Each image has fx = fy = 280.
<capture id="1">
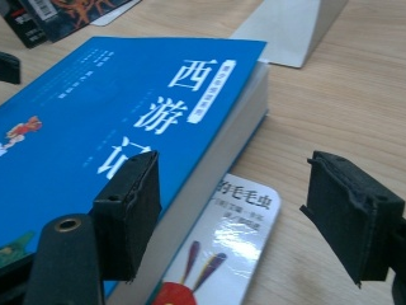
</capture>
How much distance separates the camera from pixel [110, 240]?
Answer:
Close to 6.8 centimeters.
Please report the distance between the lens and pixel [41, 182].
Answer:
14.2 centimeters from the camera.
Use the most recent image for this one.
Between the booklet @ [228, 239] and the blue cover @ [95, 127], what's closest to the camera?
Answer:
The booklet is closer.
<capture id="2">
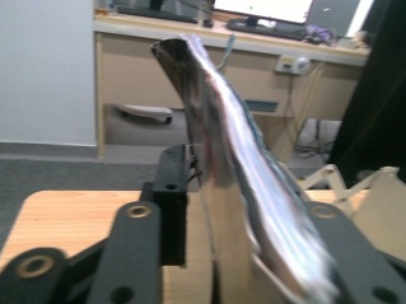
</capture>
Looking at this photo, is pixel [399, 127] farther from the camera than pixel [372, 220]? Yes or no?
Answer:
Yes.
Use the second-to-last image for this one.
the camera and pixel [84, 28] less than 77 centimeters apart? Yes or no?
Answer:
Yes.
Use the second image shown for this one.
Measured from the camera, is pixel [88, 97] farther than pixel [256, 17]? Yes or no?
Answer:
No.
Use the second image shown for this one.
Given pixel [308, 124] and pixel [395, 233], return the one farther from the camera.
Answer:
Pixel [308, 124] sits farther back.
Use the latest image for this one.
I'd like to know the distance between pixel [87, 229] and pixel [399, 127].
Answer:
My estimate is 162.1 centimeters.
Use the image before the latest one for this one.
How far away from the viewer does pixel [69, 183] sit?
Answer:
Somewhere near 13.7 centimeters.
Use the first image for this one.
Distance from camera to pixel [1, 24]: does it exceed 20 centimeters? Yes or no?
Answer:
Yes.
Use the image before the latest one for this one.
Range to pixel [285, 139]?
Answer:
18.4 centimeters, roughly.
